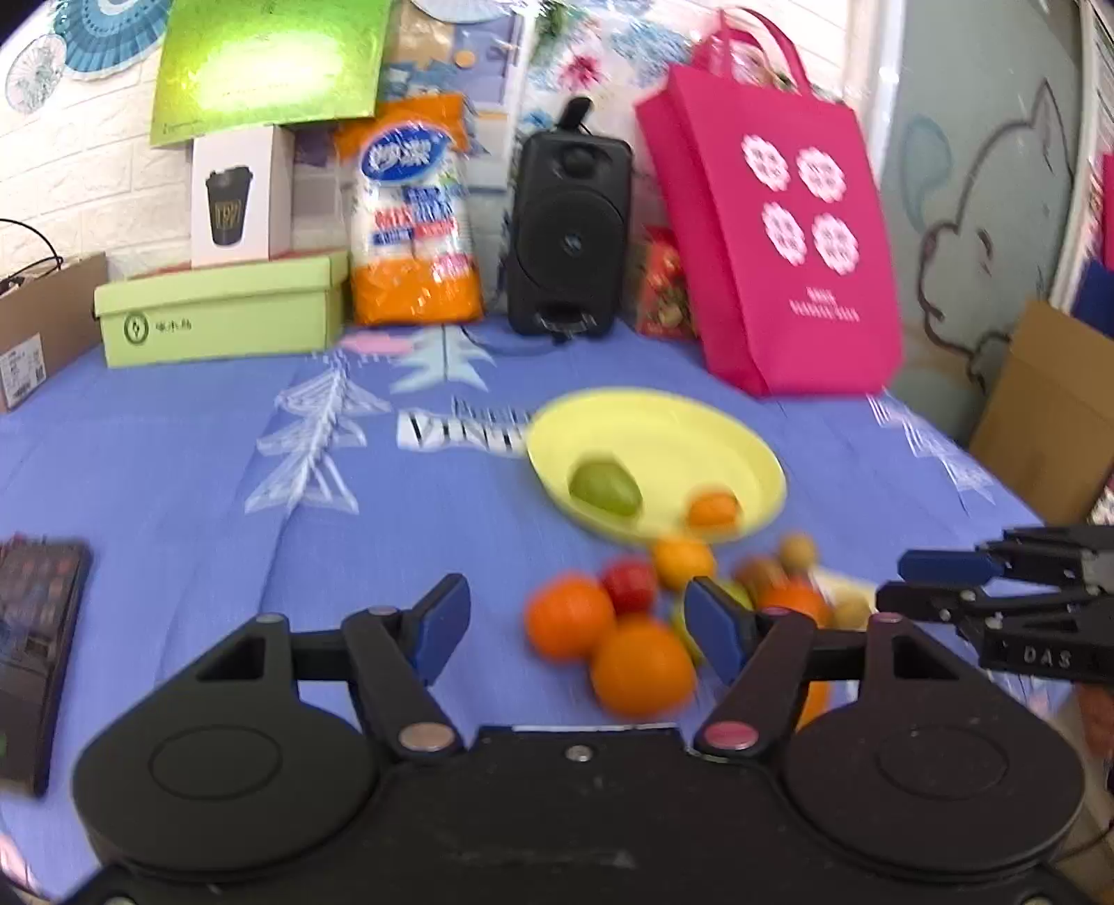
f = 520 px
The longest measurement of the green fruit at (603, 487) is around 4.4 cm.
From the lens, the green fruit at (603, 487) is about 30.1 cm away.
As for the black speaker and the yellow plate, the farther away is the black speaker.
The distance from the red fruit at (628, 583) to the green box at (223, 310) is 46.0 cm.
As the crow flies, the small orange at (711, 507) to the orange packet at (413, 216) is 43.7 cm.
